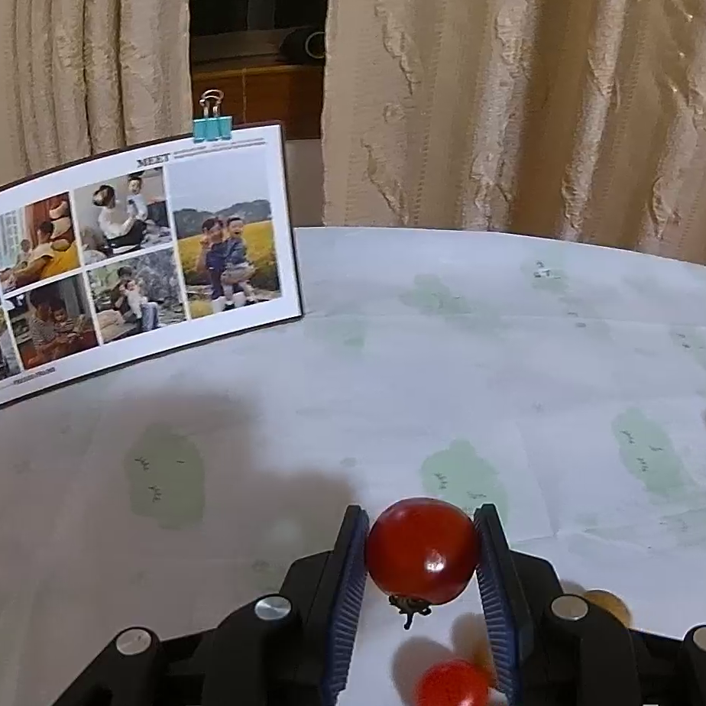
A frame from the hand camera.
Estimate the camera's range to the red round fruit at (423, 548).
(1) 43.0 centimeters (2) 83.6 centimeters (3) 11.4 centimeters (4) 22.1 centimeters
3

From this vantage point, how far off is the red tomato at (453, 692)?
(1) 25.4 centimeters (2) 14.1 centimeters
2

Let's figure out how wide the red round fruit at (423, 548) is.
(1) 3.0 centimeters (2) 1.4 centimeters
1

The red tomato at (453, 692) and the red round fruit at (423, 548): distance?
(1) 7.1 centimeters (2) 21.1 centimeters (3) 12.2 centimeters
1

